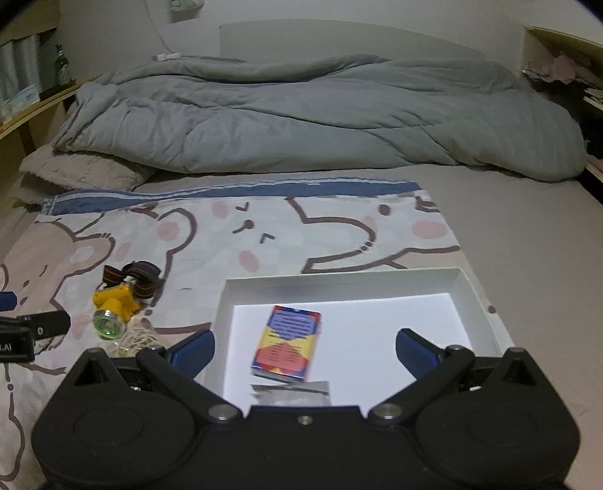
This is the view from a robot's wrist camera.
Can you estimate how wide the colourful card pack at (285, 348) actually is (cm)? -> 6.1
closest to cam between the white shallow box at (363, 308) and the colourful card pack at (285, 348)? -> colourful card pack
